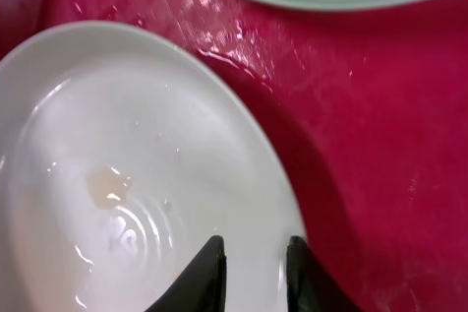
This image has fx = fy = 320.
In this photo, is the white plate near <116, 163> on the right or the left side of the gripper?
left

quick one: does the white plate near <116, 163> move right or left to get to the red tray near <409, 99>?
right

As seen in the frame, should the red tray near <409, 99> be carried up or down to reach the white plate near <116, 163>?
down

If the gripper moves 7 cm forward, will its fingertips undershoot the white plate near <116, 163>?
No.

